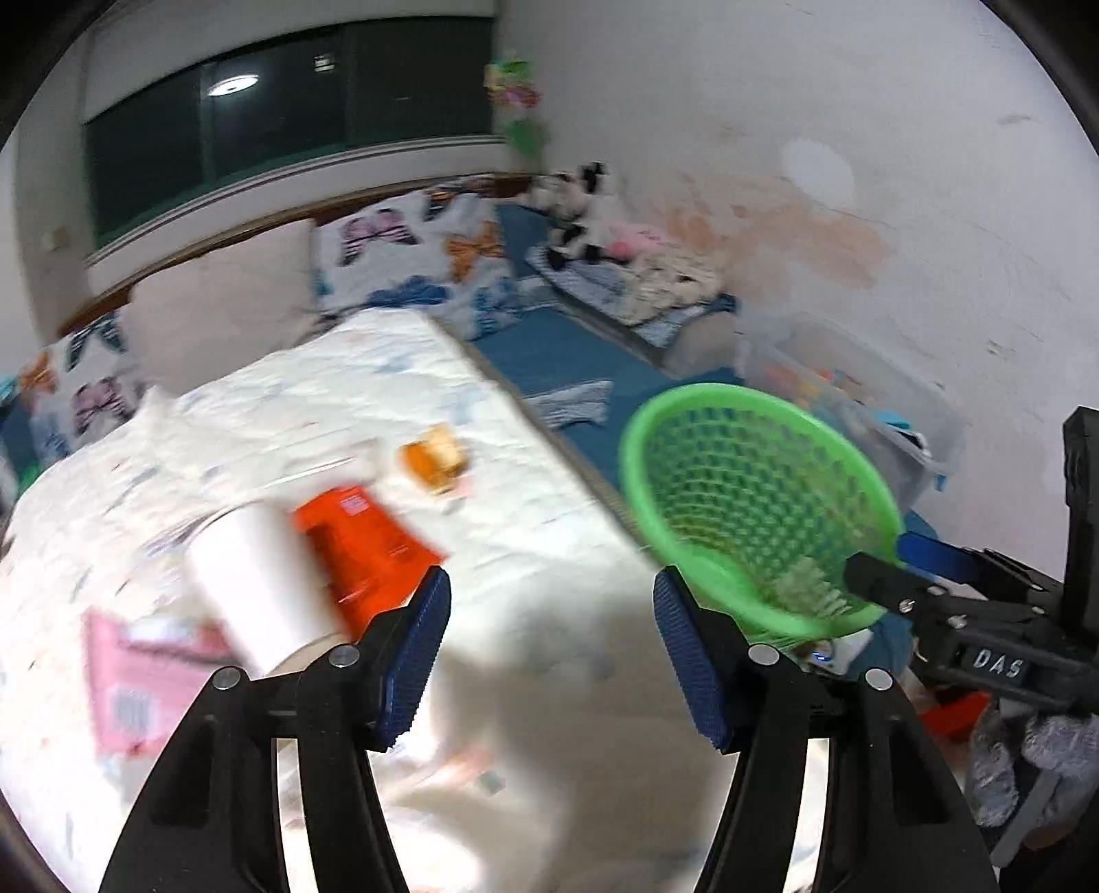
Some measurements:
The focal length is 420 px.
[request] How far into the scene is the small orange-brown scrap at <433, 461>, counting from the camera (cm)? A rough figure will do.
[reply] 29cm
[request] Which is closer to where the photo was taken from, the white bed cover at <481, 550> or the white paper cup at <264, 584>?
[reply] the white paper cup
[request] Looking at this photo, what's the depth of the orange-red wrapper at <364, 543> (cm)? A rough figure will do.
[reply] 24cm
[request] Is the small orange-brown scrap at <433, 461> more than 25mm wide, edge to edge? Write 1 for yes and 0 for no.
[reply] 1
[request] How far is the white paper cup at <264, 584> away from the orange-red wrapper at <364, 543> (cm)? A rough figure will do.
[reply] 8cm
